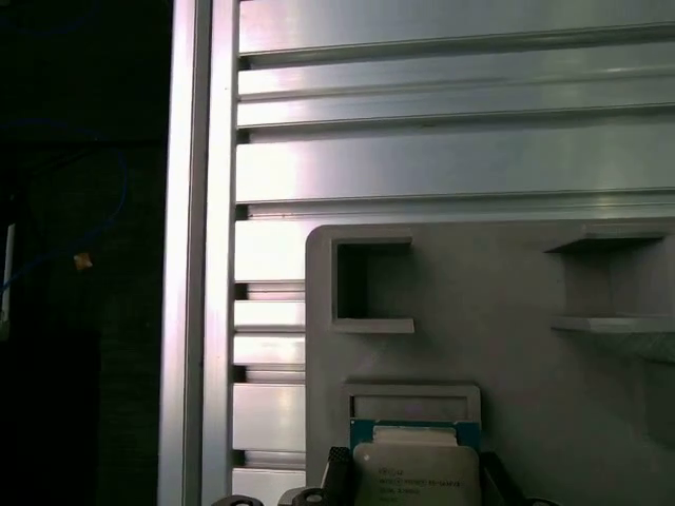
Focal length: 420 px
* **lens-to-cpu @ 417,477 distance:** 13.3 cm
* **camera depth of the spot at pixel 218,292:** 19.7 cm
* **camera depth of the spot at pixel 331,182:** 19.7 cm
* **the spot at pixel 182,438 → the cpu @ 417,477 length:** 11.7 cm
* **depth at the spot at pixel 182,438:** 19.5 cm
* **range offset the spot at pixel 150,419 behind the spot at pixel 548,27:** 88.9 cm
